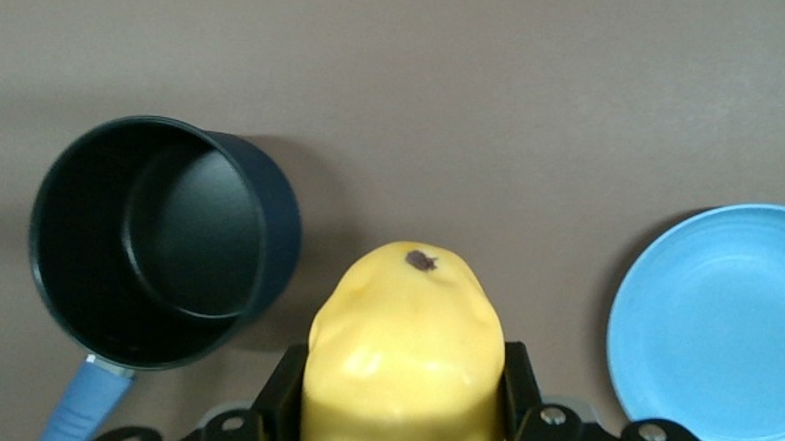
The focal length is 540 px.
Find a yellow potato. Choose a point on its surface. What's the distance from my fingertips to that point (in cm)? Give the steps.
Where the fingertips would meet: at (406, 367), depth ≈ 16.4 cm
Yellow potato: at (406, 385), depth ≈ 11.5 cm
Forward = object depth − fingertip depth = 11.5 − 16.4 = -4.9 cm
Right of the fingertips ≈ 0.3 cm
Down from the fingertips ≈ -1.4 cm
Straight-line distance = √(forward² + right² + down²) = √((-4.9)² + 0.3² + (-1.4)²) = 5.1 cm
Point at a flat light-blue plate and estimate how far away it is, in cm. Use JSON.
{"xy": [748, 339], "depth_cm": 38.5}
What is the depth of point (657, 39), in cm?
39.9
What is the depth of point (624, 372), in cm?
38.7
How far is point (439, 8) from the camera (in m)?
0.42
